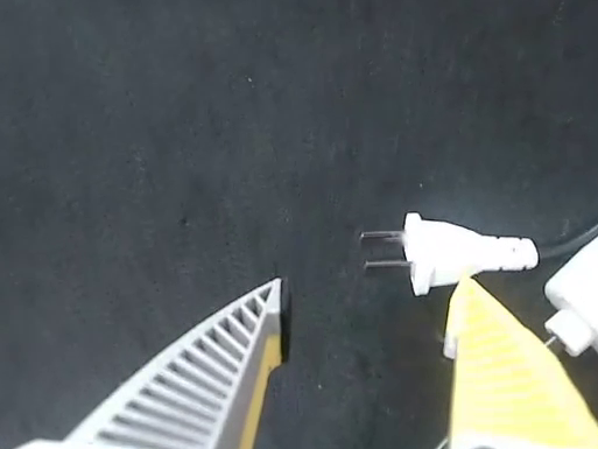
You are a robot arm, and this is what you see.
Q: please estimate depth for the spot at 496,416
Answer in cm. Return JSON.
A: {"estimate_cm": 8.2}
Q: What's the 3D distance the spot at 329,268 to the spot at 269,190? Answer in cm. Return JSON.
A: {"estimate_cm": 3.5}
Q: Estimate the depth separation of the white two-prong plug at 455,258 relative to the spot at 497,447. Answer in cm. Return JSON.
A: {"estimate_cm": 8.5}
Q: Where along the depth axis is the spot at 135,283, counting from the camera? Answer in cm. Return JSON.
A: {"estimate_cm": 18.7}
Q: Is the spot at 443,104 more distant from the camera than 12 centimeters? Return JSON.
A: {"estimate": true}
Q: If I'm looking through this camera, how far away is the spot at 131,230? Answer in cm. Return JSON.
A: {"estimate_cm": 19.2}
